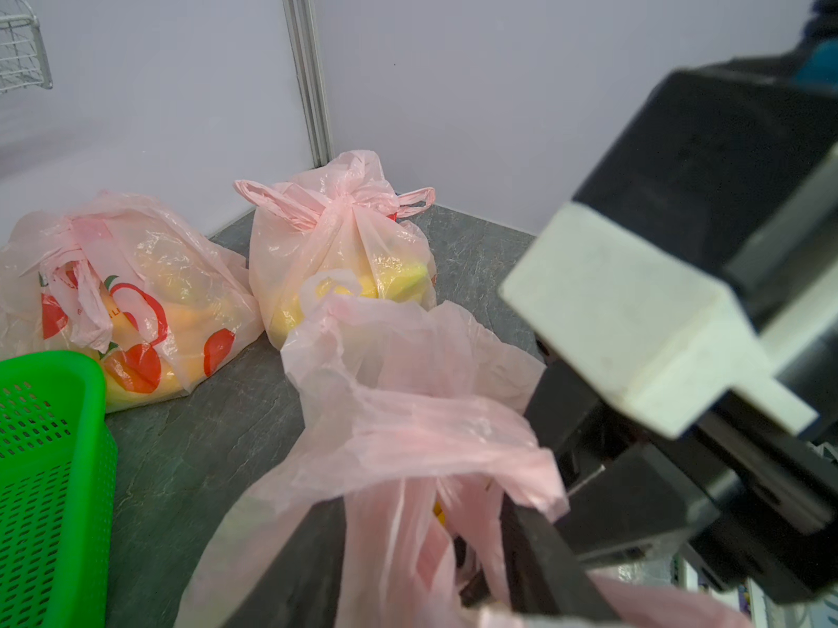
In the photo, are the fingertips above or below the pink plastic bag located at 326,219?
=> Below
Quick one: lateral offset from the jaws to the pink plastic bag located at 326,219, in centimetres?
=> Left: 9.4 cm
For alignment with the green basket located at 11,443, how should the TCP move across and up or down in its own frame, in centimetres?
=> Left: 37.0 cm, down: 16.0 cm
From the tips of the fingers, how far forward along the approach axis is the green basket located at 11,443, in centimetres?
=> 17.3 cm
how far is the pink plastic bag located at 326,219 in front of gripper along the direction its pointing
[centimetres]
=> 30.9 cm
